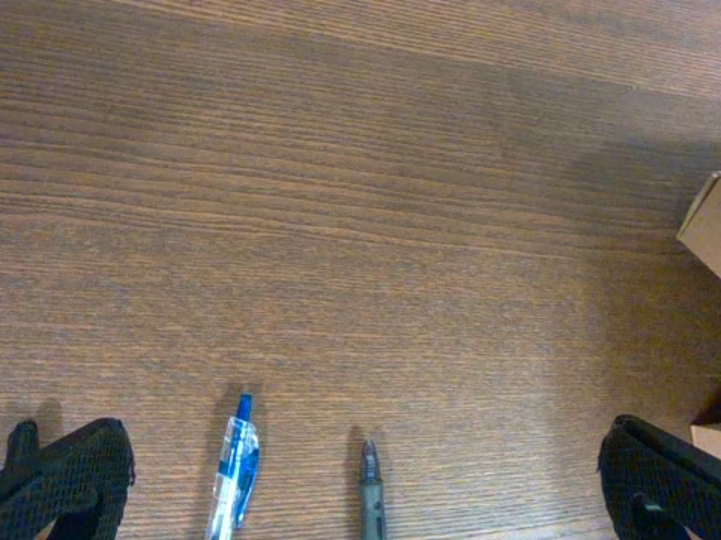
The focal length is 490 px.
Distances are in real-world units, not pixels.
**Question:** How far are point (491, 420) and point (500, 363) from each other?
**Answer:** 2.8 cm

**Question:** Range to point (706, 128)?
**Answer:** 28.5 cm

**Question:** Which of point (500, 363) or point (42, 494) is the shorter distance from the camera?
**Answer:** point (42, 494)

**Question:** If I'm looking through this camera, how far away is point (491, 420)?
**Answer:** 23.6 cm

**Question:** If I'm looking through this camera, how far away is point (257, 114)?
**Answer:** 23.6 cm

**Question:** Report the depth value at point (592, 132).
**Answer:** 26.9 cm

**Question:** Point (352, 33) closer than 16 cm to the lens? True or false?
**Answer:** false

